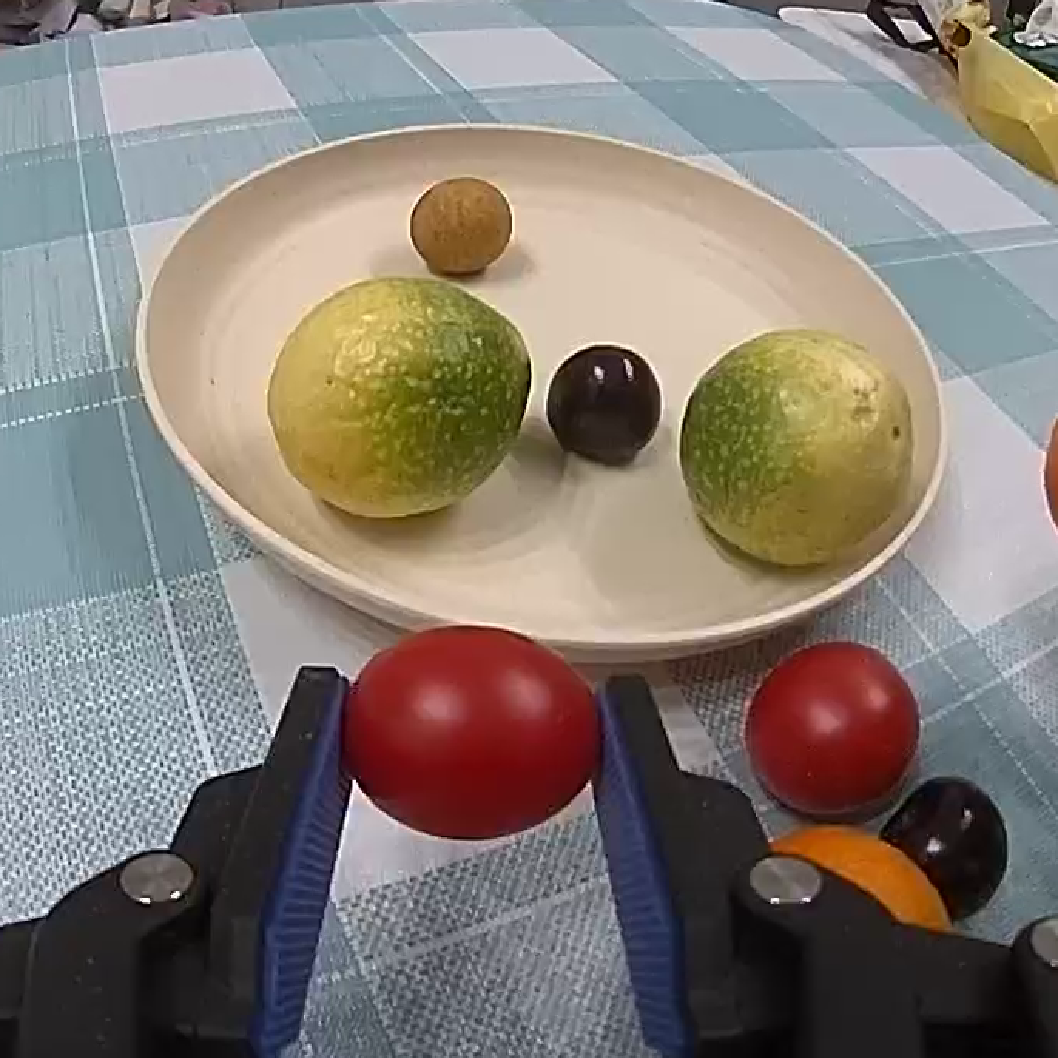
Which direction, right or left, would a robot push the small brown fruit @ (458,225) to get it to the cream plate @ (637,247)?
right
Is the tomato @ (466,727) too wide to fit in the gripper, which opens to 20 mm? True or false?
true
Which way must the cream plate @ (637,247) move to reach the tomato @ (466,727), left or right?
left
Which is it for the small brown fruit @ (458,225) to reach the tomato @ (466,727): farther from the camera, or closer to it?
closer
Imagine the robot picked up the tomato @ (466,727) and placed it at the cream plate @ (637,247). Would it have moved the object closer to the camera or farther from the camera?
farther
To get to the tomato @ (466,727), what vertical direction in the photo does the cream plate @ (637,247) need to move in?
down
